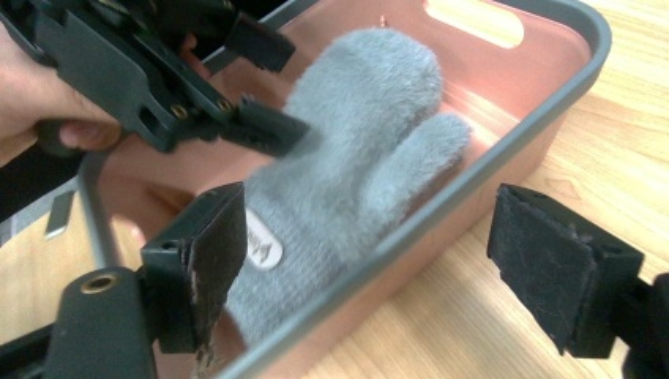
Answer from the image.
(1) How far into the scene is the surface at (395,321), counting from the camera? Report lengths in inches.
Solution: 7.9in.
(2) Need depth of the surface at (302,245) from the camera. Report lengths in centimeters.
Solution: 18.9cm.
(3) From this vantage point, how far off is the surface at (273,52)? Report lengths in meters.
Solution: 0.227m.
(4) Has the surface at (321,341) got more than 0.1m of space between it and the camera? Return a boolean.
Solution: True
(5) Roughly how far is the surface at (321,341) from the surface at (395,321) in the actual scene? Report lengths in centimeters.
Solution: 5.0cm.
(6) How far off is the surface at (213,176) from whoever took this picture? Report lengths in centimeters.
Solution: 29.2cm.
